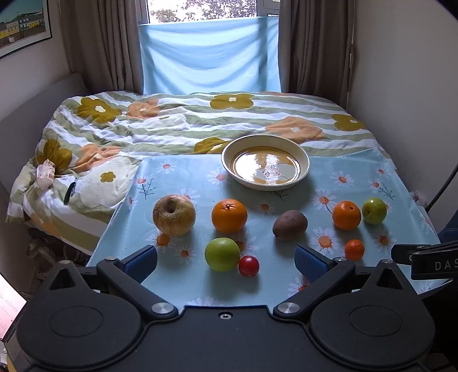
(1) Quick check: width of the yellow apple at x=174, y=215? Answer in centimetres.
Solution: 7.2 cm
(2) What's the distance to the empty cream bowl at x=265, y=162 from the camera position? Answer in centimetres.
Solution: Around 49.3 cm.
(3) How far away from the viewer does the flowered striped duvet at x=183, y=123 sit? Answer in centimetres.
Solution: Looks like 106.8 cm.
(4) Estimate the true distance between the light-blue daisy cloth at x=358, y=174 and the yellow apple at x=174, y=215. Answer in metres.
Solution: About 0.443 m, straight-line.
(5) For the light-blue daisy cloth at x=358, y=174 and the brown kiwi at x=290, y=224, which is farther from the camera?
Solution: It's the light-blue daisy cloth.
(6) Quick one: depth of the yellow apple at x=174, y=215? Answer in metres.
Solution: 0.330 m.
